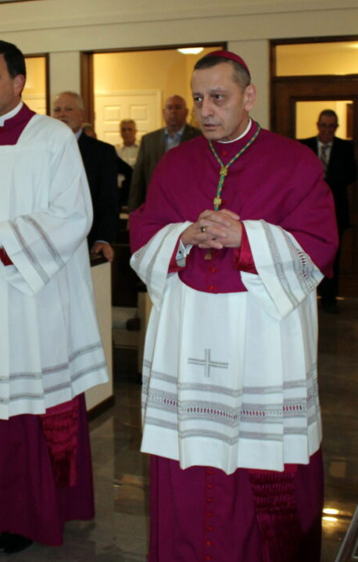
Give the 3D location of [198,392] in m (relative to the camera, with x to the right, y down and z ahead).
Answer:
(0.06, 0.33, 2.58)

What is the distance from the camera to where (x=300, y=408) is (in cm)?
260

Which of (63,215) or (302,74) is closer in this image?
(63,215)

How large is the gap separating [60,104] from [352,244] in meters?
5.23

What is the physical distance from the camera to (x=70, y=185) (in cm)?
318

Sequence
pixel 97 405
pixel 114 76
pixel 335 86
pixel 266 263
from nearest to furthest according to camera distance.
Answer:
1. pixel 266 263
2. pixel 97 405
3. pixel 335 86
4. pixel 114 76

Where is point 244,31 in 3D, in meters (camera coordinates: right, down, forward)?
(0.67, -2.54, 9.01)

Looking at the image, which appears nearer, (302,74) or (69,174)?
(69,174)

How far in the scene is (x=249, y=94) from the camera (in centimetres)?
262

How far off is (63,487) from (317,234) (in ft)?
4.84

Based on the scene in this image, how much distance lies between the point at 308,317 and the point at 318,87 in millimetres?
7051

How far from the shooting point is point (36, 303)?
10.3ft

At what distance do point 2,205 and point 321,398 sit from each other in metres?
2.90

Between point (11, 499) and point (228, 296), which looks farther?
point (11, 499)

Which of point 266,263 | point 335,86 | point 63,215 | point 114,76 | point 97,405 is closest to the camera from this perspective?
point 266,263

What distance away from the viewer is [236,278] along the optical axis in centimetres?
257

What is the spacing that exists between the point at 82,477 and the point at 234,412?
1.10 m

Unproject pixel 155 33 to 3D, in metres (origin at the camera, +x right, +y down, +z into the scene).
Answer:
(-0.25, -2.64, 9.45)

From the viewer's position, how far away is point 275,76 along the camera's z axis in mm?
9230

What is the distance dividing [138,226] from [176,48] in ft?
22.9

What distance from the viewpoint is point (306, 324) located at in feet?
8.77

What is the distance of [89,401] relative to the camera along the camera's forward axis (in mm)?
4923

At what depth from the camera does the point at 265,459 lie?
8.43 feet
